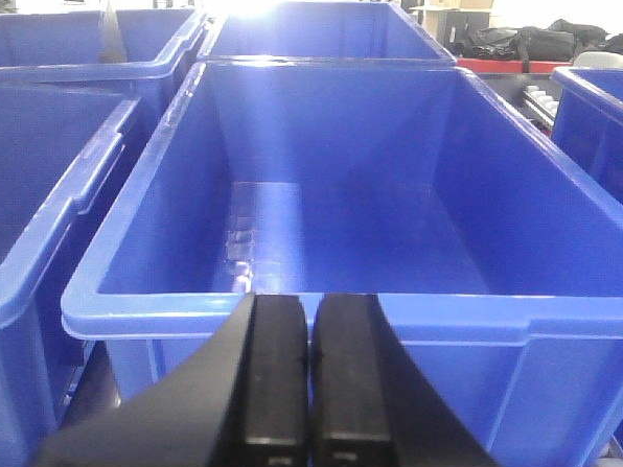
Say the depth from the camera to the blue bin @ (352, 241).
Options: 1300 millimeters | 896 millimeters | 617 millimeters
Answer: 617 millimeters
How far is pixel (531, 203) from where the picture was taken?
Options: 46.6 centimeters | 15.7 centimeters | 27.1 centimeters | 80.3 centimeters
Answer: 46.6 centimeters
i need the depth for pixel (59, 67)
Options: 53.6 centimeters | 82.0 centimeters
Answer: 53.6 centimeters
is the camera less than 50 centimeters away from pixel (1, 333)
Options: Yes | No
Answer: Yes
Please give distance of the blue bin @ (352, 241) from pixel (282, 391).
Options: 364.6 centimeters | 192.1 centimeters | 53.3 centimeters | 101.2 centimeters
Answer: 53.3 centimeters
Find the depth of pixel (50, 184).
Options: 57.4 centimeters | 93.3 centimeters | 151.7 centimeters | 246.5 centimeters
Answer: 57.4 centimeters
